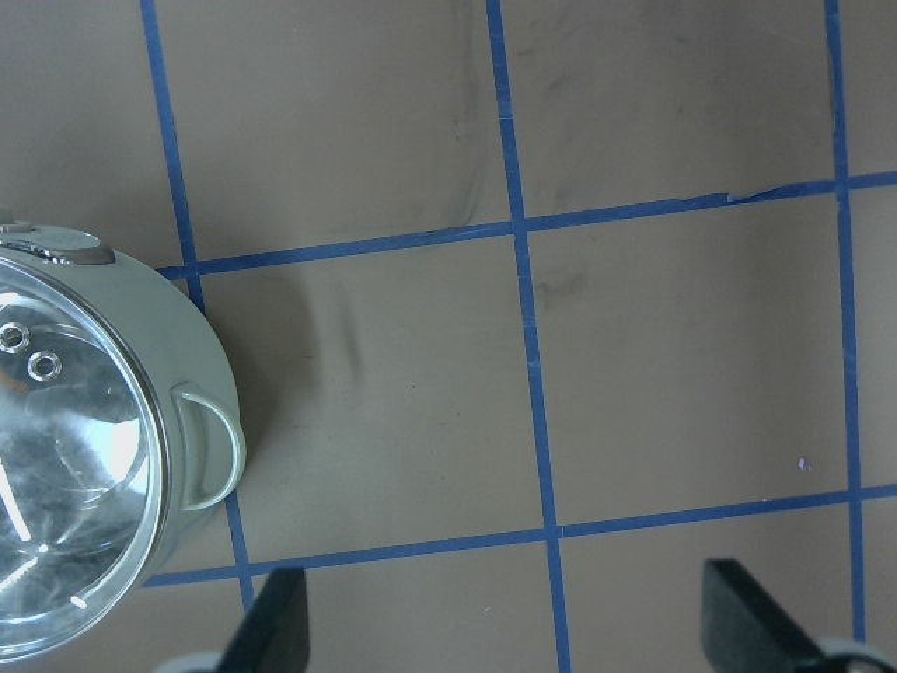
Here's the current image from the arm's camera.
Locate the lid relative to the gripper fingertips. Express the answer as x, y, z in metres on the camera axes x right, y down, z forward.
(-0.265, 0.004, 0.275)
